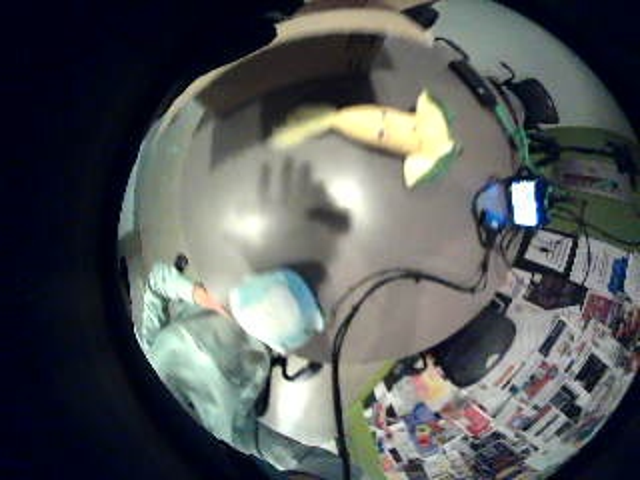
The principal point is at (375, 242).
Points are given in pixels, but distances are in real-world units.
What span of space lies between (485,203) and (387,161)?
8.91 inches

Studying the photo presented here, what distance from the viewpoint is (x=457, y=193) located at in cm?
26.2

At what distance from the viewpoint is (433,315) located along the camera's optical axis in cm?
29.8

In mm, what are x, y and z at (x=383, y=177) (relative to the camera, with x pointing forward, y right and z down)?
(228, 11, -95)

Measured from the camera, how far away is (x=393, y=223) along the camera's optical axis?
0.24 m

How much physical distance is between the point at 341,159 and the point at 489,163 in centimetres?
30.8

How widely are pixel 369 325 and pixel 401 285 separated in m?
0.09

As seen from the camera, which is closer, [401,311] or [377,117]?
[377,117]

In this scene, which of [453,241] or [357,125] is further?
[453,241]

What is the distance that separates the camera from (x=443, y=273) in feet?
0.93

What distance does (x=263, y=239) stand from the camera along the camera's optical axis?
7.96 inches

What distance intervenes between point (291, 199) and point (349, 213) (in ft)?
0.28

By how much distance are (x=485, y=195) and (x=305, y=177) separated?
340mm

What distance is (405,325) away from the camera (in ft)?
0.93

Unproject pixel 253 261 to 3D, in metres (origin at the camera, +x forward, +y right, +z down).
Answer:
(0.202, -0.186, 0.029)

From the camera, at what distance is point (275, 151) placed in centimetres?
18.5

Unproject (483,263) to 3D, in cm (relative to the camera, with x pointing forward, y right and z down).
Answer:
(31.4, 24.1, 4.7)

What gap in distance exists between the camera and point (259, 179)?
0.19 meters

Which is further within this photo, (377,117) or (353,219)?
(353,219)

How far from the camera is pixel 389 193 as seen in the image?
0.766ft

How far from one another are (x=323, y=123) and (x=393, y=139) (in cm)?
11.0
